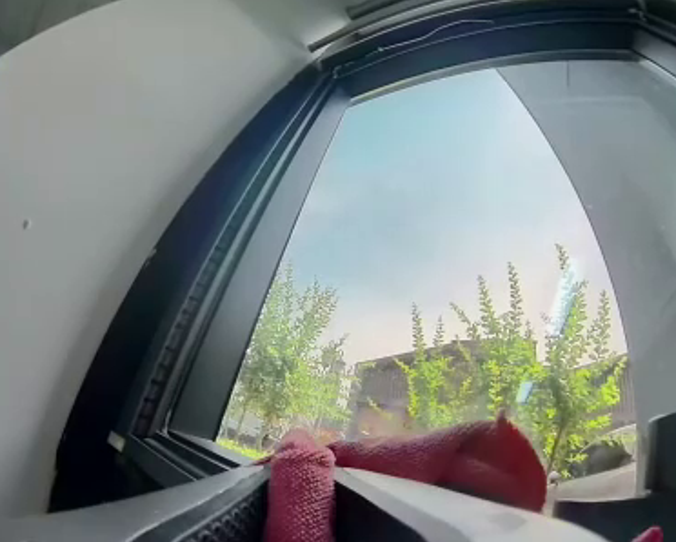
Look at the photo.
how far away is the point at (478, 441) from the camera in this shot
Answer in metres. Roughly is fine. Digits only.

0.09

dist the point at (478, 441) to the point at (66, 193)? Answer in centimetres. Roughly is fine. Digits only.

32

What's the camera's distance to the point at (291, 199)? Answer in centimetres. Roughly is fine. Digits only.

38

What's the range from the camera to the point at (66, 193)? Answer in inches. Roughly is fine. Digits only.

7

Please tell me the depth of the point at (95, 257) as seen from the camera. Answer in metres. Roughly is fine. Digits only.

0.18

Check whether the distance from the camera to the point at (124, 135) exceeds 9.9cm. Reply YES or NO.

YES

